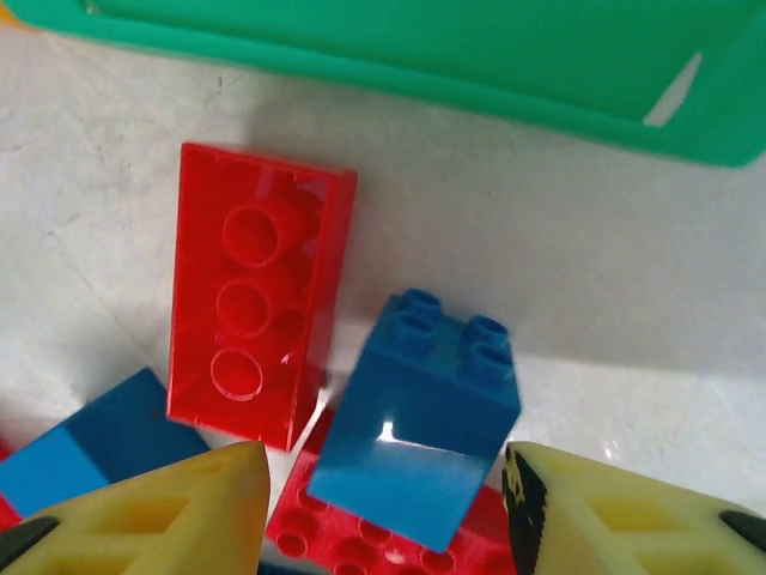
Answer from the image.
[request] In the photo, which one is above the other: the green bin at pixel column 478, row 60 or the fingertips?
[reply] the green bin at pixel column 478, row 60
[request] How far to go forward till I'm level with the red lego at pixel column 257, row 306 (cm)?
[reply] approximately 1.9 cm
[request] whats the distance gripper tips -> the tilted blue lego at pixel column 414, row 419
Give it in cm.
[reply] approximately 1.1 cm
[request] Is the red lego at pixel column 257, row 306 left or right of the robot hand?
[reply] left
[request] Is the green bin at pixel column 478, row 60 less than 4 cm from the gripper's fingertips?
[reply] no
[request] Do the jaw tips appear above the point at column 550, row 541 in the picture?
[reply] yes
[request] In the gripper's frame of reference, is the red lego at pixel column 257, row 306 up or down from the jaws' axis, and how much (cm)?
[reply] up: 2.6 cm
